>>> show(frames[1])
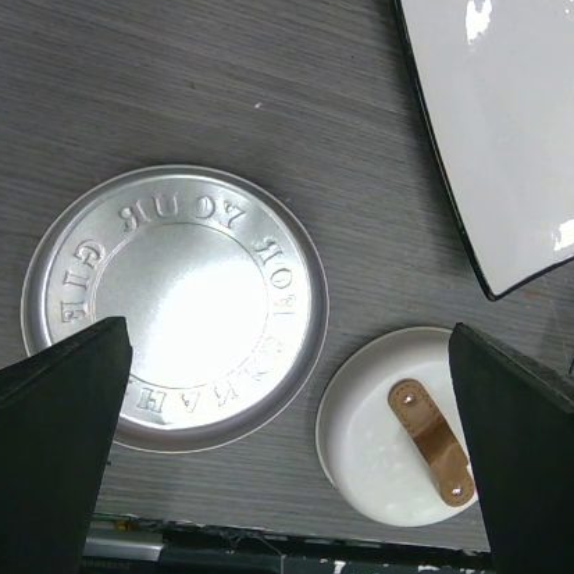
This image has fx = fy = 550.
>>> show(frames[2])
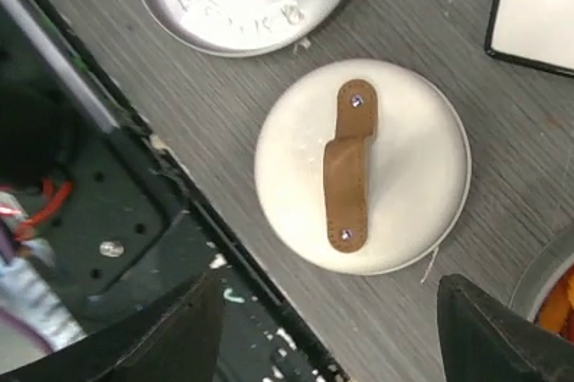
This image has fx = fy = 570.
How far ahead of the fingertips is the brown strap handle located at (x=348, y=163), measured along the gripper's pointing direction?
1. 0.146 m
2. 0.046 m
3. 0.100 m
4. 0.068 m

3.

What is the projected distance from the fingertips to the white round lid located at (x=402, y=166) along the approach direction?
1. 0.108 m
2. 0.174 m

1.

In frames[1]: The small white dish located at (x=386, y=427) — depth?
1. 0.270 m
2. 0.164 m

1.

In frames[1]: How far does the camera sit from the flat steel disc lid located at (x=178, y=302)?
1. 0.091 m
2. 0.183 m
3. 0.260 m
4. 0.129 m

3.

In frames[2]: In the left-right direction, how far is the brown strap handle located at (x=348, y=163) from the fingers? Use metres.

right by 0.007 m

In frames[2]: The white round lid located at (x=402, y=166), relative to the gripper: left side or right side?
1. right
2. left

1.

